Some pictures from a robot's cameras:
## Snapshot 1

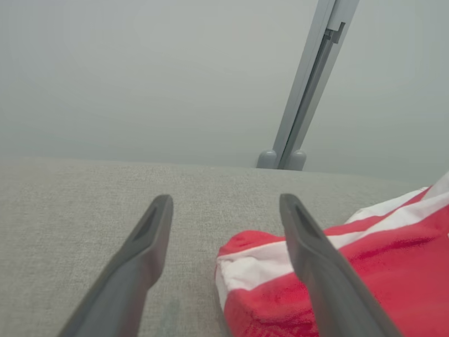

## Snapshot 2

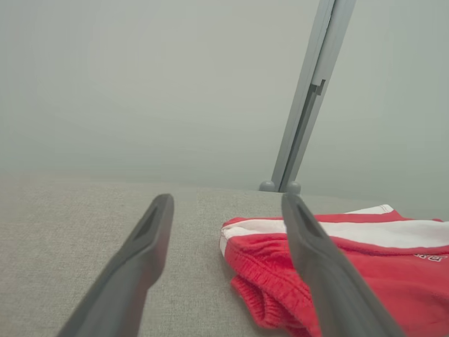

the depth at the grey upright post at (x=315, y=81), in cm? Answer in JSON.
{"result_cm": 60.6}

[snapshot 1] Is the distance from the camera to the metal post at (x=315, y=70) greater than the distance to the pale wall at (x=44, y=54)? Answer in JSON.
{"result": true}

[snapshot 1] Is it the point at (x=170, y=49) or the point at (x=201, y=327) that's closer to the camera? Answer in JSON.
{"result": "point at (x=201, y=327)"}

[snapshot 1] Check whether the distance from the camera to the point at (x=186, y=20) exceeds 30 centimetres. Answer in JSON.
{"result": true}

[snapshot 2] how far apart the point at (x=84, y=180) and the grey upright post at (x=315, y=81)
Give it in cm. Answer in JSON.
{"result_cm": 50.5}

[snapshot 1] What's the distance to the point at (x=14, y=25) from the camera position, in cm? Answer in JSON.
{"result_cm": 40.1}

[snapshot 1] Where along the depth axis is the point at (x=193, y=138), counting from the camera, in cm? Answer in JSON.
{"result_cm": 55.3}

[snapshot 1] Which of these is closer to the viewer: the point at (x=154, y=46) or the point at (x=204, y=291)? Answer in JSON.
{"result": "point at (x=204, y=291)"}

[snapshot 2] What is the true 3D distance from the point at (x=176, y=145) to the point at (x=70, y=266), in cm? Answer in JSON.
{"result_cm": 43.4}

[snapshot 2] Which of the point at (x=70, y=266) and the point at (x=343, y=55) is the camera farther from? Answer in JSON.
{"result": "point at (x=343, y=55)"}

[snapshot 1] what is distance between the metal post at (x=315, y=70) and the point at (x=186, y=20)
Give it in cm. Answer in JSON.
{"result_cm": 24.3}

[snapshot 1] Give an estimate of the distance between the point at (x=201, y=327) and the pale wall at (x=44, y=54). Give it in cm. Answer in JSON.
{"result_cm": 47.4}

